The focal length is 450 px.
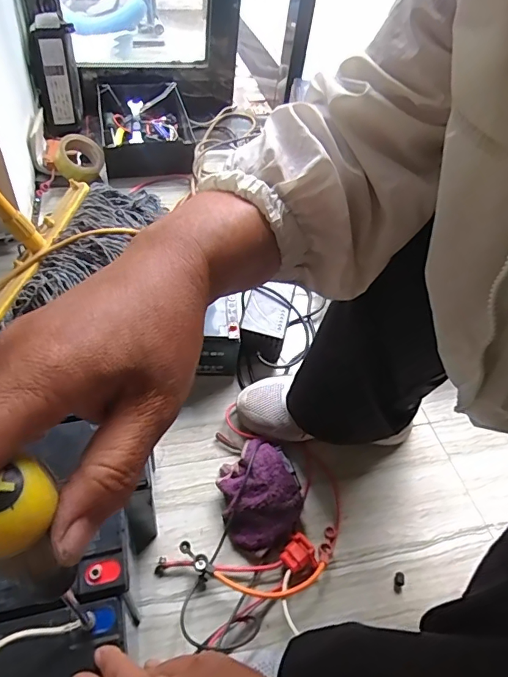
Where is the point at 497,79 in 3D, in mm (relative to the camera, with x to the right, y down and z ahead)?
(108, -116, 196)

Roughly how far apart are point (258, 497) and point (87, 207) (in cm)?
58.5

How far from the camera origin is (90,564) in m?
0.37

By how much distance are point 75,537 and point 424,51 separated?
274 mm

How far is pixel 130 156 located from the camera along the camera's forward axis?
0.96m

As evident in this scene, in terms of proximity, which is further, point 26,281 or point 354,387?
point 26,281

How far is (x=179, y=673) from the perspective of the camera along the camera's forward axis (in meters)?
0.29

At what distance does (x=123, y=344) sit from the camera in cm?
16.5

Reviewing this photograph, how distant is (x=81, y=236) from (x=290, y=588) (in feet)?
1.96

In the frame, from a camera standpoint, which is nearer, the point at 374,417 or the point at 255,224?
the point at 255,224

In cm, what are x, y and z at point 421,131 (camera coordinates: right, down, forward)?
(9.6, -11.9, 25.3)

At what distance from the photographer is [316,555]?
0.55 meters

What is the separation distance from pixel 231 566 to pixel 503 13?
1.818 feet

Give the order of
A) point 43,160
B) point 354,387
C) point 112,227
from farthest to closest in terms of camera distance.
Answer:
point 43,160
point 112,227
point 354,387

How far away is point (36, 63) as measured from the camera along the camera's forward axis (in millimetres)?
1015

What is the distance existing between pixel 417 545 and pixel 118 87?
3.913 feet

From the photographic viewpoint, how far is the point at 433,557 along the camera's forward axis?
581 millimetres

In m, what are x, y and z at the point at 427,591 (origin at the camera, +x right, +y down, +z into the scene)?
(0.194, 0.284, 0.555)

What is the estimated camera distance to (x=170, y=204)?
3.084 ft

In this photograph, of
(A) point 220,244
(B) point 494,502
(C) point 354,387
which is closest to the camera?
(A) point 220,244

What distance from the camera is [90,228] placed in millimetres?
759

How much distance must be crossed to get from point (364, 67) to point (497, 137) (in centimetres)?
9.8

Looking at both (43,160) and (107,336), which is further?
(43,160)
